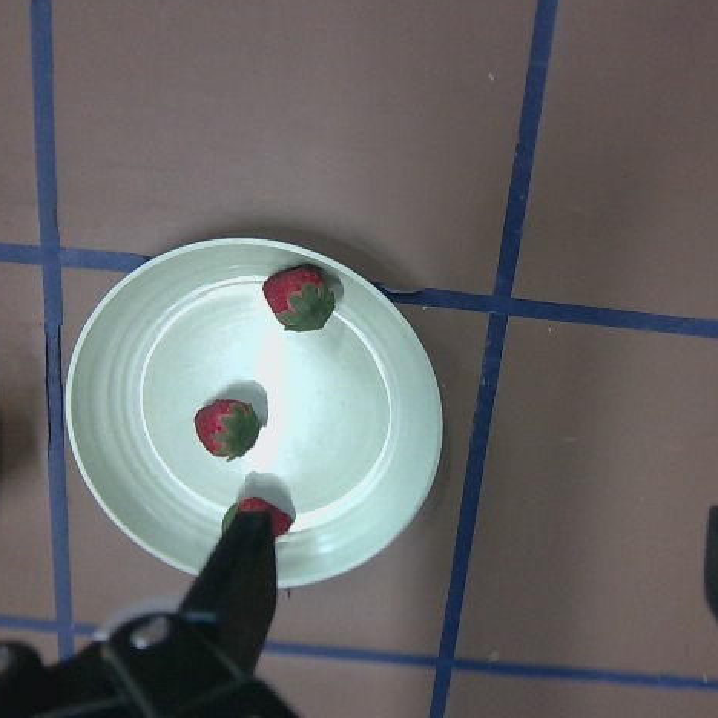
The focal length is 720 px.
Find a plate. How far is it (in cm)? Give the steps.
Location: (184, 335)
Endpoints: (68, 382), (440, 438)
Span in pixels = √((440 − 68)² + (438 − 382)²) = 376 px
True span ≈ 19.4 cm
Distance = focal length × true span / span in pixels = 720 × 19.4 / 376 = 37.1 cm
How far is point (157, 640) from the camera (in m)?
0.098
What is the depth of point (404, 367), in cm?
37.8
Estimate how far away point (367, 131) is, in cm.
35.5
